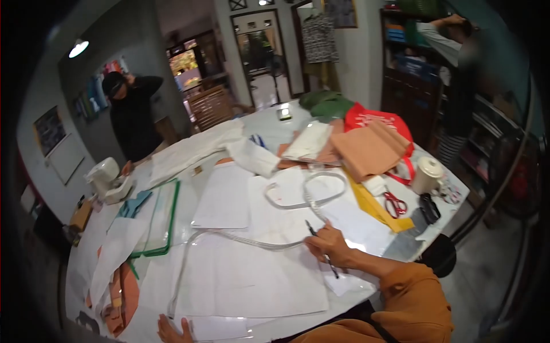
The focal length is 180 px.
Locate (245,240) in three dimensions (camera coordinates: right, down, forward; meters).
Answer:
(-0.106, 0.182, 0.486)

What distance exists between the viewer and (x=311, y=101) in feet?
3.25

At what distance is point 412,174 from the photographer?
0.47 meters

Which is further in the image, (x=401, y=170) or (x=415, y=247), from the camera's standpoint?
(x=401, y=170)

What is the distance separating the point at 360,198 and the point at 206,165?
0.69 m

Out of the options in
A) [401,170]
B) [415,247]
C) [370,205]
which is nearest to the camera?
[415,247]

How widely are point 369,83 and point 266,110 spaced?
1.39m

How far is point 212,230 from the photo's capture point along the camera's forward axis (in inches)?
20.89

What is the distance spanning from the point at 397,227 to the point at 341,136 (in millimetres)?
425

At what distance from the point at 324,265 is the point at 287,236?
0.436 ft

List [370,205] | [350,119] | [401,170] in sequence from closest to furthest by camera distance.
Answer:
[370,205], [401,170], [350,119]

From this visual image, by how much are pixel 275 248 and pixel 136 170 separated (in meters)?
1.14

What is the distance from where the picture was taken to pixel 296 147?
2.281ft

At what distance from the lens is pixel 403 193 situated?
0.48m

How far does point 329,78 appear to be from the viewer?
166.6cm

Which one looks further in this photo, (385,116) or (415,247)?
(385,116)

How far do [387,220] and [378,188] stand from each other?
0.394 ft

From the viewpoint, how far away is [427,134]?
55.72 inches

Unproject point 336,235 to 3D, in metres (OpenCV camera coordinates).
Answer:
(0.126, 0.130, 0.373)

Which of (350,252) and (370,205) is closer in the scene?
(350,252)

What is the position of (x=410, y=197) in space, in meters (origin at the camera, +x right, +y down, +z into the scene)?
(0.426, 0.064, 0.469)

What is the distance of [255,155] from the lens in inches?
25.89

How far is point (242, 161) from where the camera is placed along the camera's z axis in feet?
2.38
